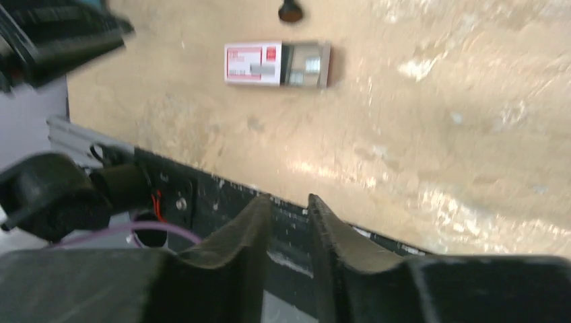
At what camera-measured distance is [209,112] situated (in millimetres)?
336

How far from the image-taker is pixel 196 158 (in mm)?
359

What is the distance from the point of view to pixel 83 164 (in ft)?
1.66

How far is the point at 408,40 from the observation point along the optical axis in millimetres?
219

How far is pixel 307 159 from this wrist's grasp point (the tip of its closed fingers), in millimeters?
138

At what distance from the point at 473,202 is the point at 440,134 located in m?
0.06

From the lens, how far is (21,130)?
20.06 inches

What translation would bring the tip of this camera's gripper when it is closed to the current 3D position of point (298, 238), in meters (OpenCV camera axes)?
(0.010, 0.048, 0.150)

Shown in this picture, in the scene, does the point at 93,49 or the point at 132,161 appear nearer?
the point at 93,49

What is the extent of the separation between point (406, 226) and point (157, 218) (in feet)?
1.07

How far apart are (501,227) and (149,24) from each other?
0.42 metres

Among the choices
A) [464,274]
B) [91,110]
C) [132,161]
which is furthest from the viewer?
[91,110]

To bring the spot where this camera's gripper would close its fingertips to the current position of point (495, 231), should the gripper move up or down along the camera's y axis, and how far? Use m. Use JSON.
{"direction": "down", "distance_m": 0.022}

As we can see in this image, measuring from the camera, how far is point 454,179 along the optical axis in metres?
0.22

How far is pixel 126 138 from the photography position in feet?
1.41

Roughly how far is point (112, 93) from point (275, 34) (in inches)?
11.51

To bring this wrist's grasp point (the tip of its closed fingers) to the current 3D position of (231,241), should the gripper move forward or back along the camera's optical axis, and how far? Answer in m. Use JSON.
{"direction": "back", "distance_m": 0.063}

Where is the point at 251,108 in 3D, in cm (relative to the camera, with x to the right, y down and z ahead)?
(-4.1, -5.9, 30.4)

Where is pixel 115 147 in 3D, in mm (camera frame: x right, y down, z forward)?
(-265, -27, 438)

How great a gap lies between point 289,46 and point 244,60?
0.05 meters

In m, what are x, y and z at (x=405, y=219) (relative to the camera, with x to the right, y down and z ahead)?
(0.095, 0.045, 0.244)

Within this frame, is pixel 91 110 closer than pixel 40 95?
Yes

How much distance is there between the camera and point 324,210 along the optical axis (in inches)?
4.59

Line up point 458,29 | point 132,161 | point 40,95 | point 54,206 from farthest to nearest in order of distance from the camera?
1. point 40,95
2. point 132,161
3. point 54,206
4. point 458,29

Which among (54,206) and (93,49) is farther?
(54,206)

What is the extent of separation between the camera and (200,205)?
0.36m

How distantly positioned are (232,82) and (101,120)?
29.1cm
